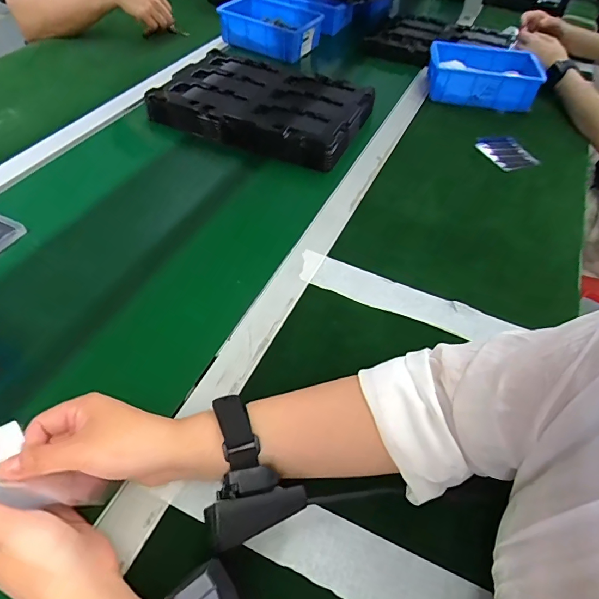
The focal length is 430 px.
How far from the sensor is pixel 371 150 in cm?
89.3

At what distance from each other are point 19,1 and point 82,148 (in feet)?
1.688

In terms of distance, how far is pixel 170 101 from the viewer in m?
0.733

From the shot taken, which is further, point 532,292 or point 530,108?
point 530,108

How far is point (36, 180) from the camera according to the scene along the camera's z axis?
72.7 centimetres

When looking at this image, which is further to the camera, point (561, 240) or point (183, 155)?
point (183, 155)

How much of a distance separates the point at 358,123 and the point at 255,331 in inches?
20.39

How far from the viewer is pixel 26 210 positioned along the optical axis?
2.398ft

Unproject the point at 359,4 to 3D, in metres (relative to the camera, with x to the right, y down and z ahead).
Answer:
(0.171, -0.848, 1.245)

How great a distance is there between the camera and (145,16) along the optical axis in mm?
950

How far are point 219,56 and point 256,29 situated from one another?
0.598 feet

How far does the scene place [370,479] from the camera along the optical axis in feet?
1.181

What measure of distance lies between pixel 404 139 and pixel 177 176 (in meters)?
0.419

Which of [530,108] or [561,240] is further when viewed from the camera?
[530,108]

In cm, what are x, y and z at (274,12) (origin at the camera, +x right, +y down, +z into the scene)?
(-6.3, -71.7, 108.3)

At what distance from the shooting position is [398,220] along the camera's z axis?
2.071 ft

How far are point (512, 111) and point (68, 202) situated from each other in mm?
922

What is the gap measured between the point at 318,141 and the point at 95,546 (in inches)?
22.66

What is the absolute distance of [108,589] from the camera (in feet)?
0.893

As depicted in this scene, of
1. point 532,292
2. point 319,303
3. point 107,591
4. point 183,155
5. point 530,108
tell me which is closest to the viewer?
point 107,591

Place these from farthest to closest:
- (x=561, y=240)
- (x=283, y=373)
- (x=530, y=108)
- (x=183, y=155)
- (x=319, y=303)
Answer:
(x=530, y=108) > (x=183, y=155) > (x=561, y=240) > (x=319, y=303) > (x=283, y=373)

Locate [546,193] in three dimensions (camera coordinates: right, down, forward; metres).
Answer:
(0.402, -0.172, 0.705)

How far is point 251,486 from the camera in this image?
30.8 centimetres
